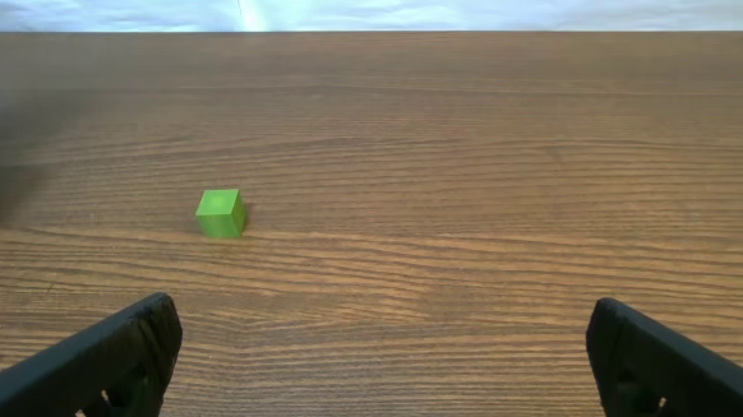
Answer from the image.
left or right from the fingertips to the small green plastic cube:
left
fingers to the small green plastic cube forward along the gripper's pointing direction (cm):
19
